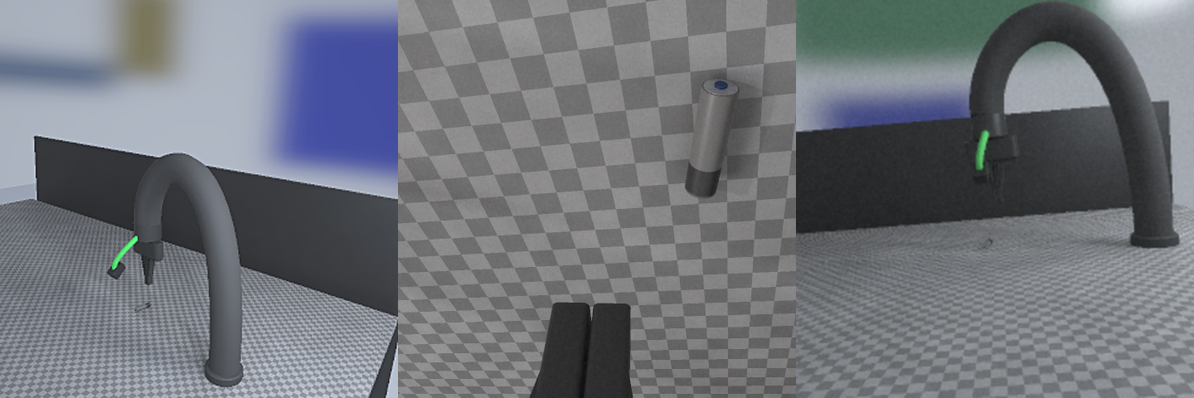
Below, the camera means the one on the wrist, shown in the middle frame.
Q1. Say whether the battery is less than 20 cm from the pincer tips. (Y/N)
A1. Y.

